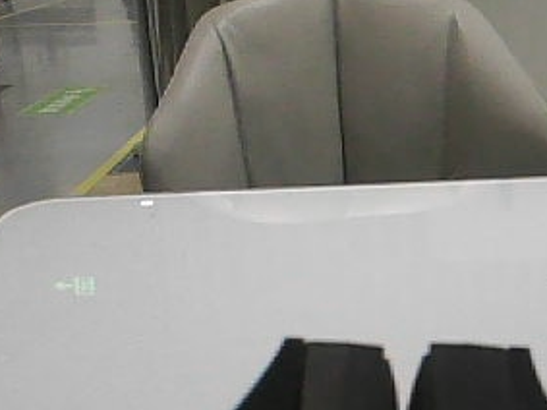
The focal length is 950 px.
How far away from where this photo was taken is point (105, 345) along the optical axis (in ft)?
2.098

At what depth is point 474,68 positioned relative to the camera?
3.725ft

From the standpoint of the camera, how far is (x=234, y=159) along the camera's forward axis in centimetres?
115.9

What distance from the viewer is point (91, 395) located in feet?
1.884

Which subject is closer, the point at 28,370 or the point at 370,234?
the point at 28,370

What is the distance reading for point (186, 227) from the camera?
857 millimetres

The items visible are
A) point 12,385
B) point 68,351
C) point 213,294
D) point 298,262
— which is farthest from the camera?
point 298,262

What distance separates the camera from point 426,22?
3.851 feet

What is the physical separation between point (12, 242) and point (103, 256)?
4.03 inches

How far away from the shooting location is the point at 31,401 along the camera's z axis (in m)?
0.577

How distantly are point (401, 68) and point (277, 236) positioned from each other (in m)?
0.443

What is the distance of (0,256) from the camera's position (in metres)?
0.828

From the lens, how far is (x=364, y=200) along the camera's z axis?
887 mm

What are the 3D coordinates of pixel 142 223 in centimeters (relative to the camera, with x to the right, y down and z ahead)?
(-11.6, 1.6, 87.4)

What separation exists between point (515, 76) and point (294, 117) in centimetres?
27.7

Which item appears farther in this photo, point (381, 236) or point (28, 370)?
point (381, 236)

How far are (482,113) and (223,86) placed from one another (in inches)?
12.34

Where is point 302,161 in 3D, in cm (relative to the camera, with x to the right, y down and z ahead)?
(3.6, -5.5, 119.3)

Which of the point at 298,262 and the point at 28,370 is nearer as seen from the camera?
the point at 28,370

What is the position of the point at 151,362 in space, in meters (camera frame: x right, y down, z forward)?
(-0.074, 0.098, 0.608)

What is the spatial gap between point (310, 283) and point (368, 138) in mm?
523

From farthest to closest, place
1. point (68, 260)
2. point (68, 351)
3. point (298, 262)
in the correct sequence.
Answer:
point (68, 260), point (298, 262), point (68, 351)

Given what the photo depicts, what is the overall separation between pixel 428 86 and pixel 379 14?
11.2 centimetres
